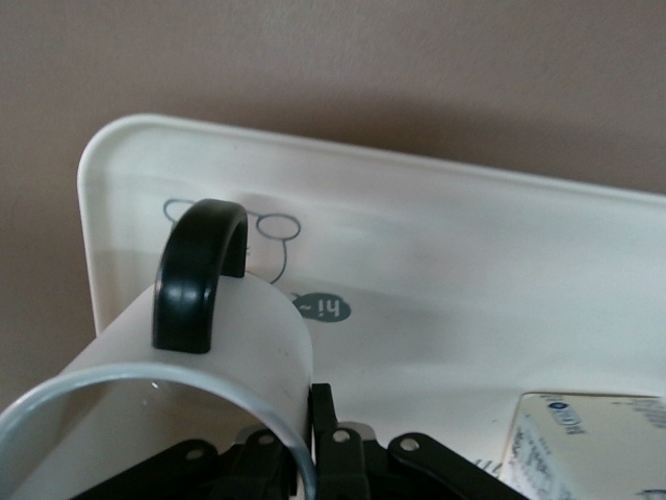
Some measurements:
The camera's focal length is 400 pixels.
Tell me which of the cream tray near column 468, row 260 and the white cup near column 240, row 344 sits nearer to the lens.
the white cup
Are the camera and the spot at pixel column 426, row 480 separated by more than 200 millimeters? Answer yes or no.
no
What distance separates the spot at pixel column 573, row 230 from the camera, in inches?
roughly 7.0 inches
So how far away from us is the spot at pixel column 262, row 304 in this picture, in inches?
roughly 5.9 inches
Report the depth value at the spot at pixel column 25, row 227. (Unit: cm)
roughly 18.6 centimeters
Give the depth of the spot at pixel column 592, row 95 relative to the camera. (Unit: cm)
roughly 15.8 centimeters
